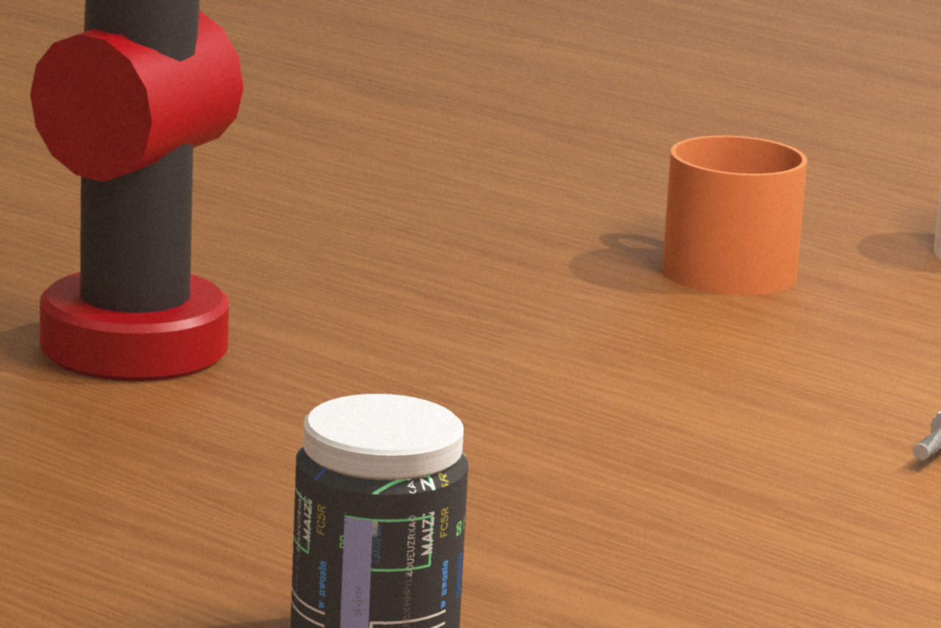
- Could you work out the distance between the jar at pixel [379, 515] and the mug at pixel [734, 215]? Round it.
- Straight line: 2 feet.
- From where this photo was taken, how far away is the mug at pixel [734, 215]? Round it.
- 7 feet or so.
- Estimate the distance from the camera to the spot at pixel [175, 286]. Round it.
- 6 feet or so.
- Farther one, the spot at pixel [197, 190] or the jar at pixel [379, 515]?
- The spot at pixel [197, 190] is deeper.
- Which of these is closer to the viewer: the spot at pixel [667, 141] or the spot at pixel [160, 332]?
- The spot at pixel [160, 332].
- Camera-to-spot at pixel [384, 515] range? Round it.
- Looks like 5 feet.
